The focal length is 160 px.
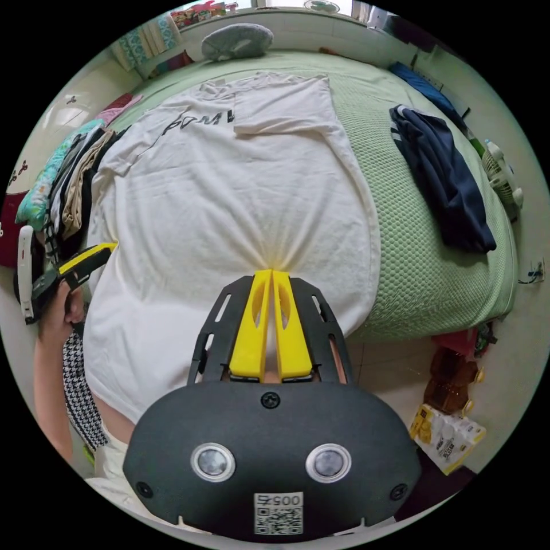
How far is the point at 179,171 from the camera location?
0.580 feet

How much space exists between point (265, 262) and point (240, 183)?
0.099 m

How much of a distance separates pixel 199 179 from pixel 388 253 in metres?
0.248

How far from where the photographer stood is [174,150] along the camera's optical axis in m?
0.182

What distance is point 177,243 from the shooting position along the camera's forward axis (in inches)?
6.53

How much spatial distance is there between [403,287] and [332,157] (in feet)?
0.576

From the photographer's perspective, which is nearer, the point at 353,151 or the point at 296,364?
the point at 296,364

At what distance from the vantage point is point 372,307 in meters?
0.156

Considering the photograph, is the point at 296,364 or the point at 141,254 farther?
the point at 141,254

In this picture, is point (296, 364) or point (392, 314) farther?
point (392, 314)

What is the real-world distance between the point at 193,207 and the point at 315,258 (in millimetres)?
155

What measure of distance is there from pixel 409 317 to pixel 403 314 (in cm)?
1.7

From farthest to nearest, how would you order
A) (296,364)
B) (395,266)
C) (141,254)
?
(141,254) → (395,266) → (296,364)

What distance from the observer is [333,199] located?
0.511 ft

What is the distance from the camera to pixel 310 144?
6.34 inches

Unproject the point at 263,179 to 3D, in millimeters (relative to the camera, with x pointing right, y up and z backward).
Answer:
(-16, 113, -163)

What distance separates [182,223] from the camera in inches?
6.51

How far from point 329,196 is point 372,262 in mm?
85

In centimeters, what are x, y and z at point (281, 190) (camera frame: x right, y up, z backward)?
(0.5, 9.5, -15.9)

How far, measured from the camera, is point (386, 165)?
0.520 feet

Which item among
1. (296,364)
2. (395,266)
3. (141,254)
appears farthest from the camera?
(141,254)

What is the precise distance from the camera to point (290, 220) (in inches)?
6.21

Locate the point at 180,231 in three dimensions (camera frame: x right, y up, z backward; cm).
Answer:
(-11.5, 5.5, -16.6)
